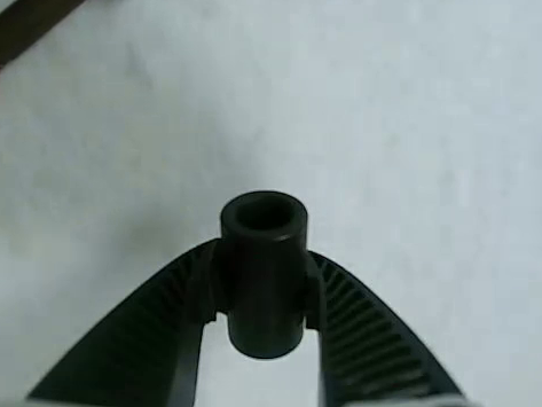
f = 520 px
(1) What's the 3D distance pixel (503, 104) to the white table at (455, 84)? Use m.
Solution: roughly 0.018 m
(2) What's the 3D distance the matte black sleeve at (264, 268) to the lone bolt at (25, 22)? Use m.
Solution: roughly 0.084 m
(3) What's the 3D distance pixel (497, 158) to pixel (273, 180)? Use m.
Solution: roughly 0.073 m
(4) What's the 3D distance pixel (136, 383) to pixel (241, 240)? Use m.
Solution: roughly 0.038 m
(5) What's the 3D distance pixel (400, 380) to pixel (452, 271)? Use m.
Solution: roughly 0.093 m
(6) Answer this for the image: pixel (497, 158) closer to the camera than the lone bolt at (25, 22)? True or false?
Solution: false
